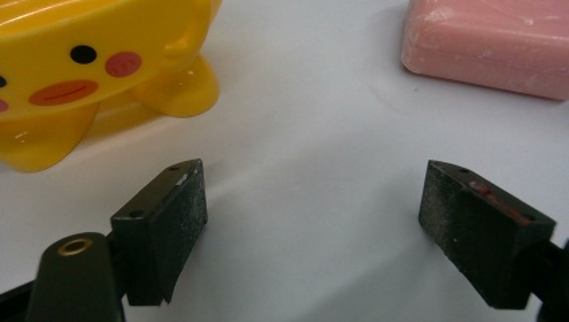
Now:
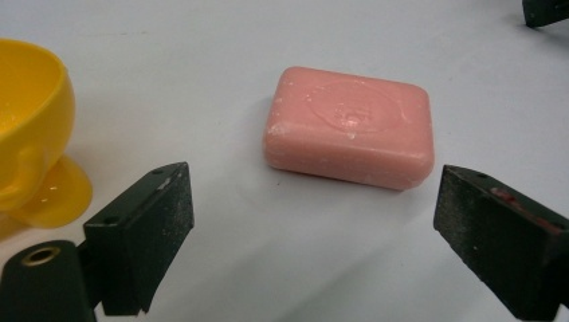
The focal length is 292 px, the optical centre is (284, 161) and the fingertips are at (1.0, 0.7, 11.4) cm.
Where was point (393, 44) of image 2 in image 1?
out of view
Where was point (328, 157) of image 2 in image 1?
[494, 48]
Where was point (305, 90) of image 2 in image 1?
out of view
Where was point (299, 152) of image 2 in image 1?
[460, 43]
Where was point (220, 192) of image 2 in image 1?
[354, 94]
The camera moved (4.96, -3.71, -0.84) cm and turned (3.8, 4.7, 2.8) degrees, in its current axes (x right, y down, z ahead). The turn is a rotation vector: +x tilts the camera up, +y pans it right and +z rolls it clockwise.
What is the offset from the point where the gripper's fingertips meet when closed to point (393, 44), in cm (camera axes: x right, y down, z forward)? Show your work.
In image 1: out of view, so can't triangulate
Depth ≈ 20.9 cm
Right of the camera = (x - centre x) × depth / focal length = (393 - 284) × 20.9 / 292 = 7.8 cm
Down from the camera = (y - centre y) × depth / focal length = (44 - 161) × 20.9 / 292 = -8.4 cm
From the fingertips = (right, down, depth) - fingertips = (7.8, -8.4, 20.9) - (1.0, 0.7, 11.4) = (6.8, -9.1, 9.5) cm
Between the fingers? no
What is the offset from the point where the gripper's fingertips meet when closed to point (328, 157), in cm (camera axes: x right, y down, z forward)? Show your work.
In image 1: (494, 48)
Lens distortion: small
Corrected for the turn = (494, 48) rotated by (-3.8, -4.7, -2.8) degrees = (451, 66)
Disparity in x = 451 - 328 = 123 px
Pixels from centre = 451 - 284 = 167 px
Depth = (focal length × move right - pixels from centre × move ahead) / disparity = (292 × 4.96 - 167 × (-0.84)) / 123 = (1448.32 - (-140.28)) / 123 = 1588.6 / 123 = 12.9 cm
Right of the camera = (x - centre x) × depth / focal length = (328 - 284) × 12.9 / 292 = 1.9 cm
Down from the camera = (y - centre y) × depth / focal length = (157 - 161) × 12.9 / 292 = -0.2 cm
From the fingertips = (right, down, depth) - fingertips = (1.9, -0.2, 12.9) - (1.0, 0.7, 11.4) = (0.9, -0.9, 1.5) cm
Between the fingers? no
